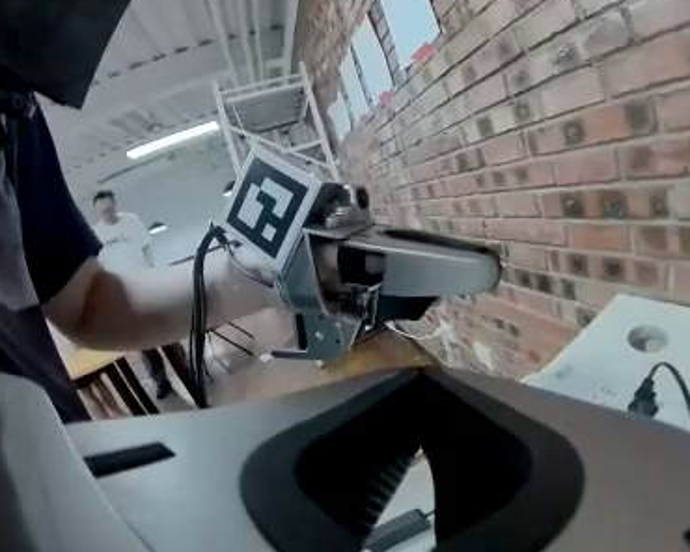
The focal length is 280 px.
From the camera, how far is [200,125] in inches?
117.56

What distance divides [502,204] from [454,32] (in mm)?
397

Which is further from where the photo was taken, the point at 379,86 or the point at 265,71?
the point at 265,71

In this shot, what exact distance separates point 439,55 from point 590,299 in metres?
0.63

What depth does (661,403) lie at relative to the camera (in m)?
0.17

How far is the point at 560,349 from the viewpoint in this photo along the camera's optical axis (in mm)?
533

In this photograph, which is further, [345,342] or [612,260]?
[612,260]

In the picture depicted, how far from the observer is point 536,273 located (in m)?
0.52

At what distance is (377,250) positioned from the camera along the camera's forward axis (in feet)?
0.56

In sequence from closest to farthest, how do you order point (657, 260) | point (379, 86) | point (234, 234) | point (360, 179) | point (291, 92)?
1. point (234, 234)
2. point (657, 260)
3. point (379, 86)
4. point (360, 179)
5. point (291, 92)

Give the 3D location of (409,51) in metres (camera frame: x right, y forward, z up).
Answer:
(0.139, 0.583, 0.590)

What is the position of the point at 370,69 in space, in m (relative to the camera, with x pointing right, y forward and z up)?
(0.053, 0.831, 0.718)

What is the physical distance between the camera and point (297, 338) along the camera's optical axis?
0.733ft

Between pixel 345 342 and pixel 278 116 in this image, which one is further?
pixel 278 116

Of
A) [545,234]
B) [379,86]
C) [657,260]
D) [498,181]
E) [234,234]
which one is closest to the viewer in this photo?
[234,234]

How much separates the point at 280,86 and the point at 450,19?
1.52m

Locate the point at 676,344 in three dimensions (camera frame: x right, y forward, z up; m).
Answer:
(0.392, 0.199, -0.112)

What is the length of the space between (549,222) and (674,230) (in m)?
0.23

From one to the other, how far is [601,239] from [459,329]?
2.420 feet

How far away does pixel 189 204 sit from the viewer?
4.06 metres

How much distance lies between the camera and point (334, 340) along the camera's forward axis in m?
0.21

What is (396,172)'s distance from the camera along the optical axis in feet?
3.21

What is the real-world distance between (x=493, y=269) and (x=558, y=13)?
1.372ft
